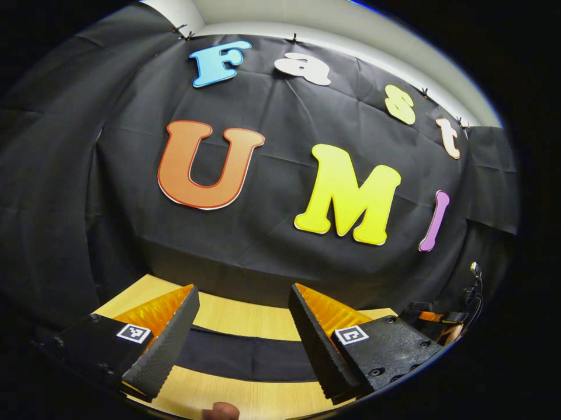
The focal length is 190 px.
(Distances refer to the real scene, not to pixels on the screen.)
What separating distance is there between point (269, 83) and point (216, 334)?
0.882 m

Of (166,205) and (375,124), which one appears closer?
(166,205)

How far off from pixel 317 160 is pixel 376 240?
345 millimetres

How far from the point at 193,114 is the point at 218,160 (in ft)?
0.681

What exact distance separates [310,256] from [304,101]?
0.556 metres

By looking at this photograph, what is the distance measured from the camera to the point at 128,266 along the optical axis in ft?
1.523

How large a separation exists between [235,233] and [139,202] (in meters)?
0.314

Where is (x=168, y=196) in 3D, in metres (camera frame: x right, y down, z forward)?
(-0.315, -0.044, 0.451)

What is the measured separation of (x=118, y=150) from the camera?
0.395m

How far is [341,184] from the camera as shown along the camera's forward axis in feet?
1.729

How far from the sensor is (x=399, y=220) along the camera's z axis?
1.820 ft

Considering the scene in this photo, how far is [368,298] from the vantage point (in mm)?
604

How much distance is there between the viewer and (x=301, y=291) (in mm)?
127

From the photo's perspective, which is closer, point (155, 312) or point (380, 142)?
point (155, 312)

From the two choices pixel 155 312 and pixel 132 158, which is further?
pixel 132 158

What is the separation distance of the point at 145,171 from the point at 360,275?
78.6 cm

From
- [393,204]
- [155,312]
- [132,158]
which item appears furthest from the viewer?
[393,204]

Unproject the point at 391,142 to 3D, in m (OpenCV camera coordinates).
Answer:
(0.425, -0.280, 0.561)

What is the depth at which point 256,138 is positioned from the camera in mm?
495

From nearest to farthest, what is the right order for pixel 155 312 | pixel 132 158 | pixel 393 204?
1. pixel 155 312
2. pixel 132 158
3. pixel 393 204

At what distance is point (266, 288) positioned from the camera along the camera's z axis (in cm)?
53.1

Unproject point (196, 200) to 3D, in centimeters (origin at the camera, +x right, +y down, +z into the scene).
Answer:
(-22.9, -2.9, 46.6)

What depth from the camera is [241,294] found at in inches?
21.03
